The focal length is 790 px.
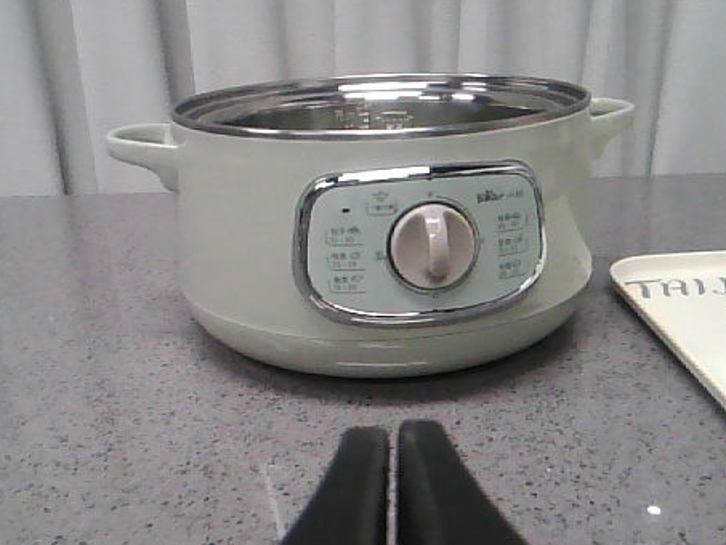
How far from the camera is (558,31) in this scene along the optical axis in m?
0.798

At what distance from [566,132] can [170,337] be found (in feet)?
0.855

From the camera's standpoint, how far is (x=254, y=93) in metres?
0.539

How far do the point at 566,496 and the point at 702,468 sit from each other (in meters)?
0.062

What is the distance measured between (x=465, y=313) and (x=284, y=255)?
89 millimetres

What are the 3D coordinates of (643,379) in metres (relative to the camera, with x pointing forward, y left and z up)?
(0.406, -0.144, -0.055)

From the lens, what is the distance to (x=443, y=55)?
32.05 inches

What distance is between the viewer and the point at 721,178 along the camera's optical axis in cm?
80.6

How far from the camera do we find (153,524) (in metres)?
0.316

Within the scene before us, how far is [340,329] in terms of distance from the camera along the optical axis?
1.236 feet

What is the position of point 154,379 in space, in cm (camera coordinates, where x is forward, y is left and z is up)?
(43.4, 11.3, -5.8)

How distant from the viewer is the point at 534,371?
42.0 cm

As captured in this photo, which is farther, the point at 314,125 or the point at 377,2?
the point at 377,2

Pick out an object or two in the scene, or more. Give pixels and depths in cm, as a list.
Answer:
- pot (390, 230): 35.6 cm

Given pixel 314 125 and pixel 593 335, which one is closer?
pixel 593 335

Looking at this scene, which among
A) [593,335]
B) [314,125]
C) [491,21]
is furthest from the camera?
[491,21]

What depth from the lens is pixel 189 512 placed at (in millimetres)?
322

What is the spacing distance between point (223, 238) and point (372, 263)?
8.2cm
